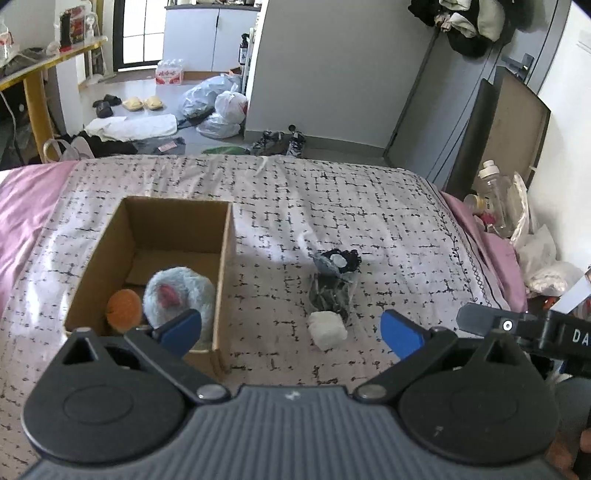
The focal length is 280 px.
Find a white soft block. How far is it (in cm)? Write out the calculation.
Location: (328, 329)
Endpoints: (319, 311), (334, 347)
Apparent span = sqrt((334 - 319)^2 + (347 - 311)^2) = 39 px
True span: about 4.6 cm
Distance from the camera = focal length * true span / apparent span = 280 * 4.6 / 39 = 33.0 cm
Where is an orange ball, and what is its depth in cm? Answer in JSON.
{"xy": [125, 308], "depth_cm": 26.1}
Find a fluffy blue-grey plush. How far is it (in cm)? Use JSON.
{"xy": [181, 292], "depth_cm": 24.2}
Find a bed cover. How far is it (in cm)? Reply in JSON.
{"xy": [332, 199], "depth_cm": 53.0}
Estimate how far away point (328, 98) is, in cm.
134.2
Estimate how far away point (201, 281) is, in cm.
25.2
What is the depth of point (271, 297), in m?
0.352
